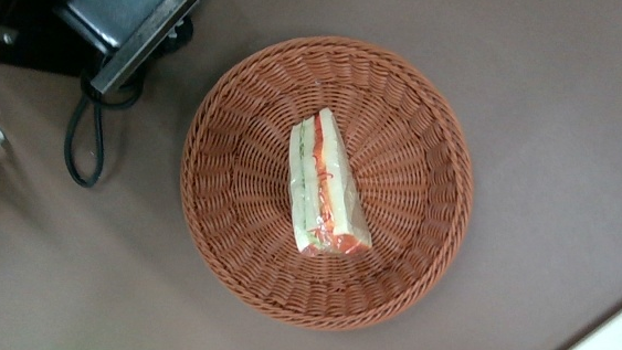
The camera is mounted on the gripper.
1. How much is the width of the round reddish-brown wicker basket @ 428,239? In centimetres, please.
Around 29.2 cm
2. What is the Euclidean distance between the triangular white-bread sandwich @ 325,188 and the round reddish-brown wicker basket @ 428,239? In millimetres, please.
Around 135 mm
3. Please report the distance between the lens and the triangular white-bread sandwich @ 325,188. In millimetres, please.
Around 376 mm
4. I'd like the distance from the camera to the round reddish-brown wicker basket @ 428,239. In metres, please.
Around 0.451 m
